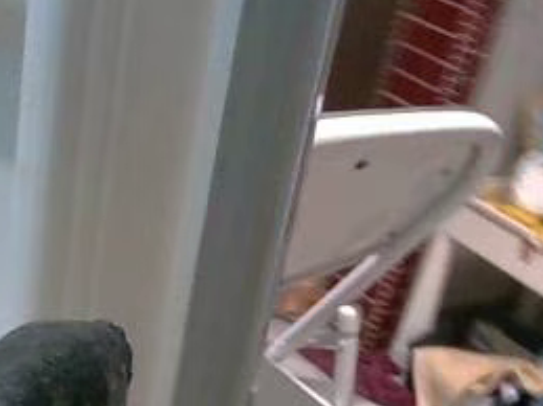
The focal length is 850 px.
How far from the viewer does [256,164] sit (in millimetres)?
235

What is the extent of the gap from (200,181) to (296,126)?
0.102 ft

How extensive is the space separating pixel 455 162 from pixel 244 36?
39.3 cm

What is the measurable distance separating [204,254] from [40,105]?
5.8cm

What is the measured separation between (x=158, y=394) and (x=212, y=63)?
0.101 metres

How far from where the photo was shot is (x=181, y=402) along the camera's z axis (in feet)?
0.851

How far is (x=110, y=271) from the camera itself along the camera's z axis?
0.237m

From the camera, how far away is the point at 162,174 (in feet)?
0.743

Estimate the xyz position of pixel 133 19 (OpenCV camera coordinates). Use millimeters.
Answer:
(-32, -43, 209)

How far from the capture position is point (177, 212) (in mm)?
232

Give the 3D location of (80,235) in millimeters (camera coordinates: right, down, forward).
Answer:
(-50, 9, 232)

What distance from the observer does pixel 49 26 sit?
21.0cm

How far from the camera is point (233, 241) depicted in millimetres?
244

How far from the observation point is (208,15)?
8.25 inches

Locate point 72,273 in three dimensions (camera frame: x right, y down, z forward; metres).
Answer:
(-0.054, 0.020, 0.237)

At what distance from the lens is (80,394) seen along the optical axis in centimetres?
8.4
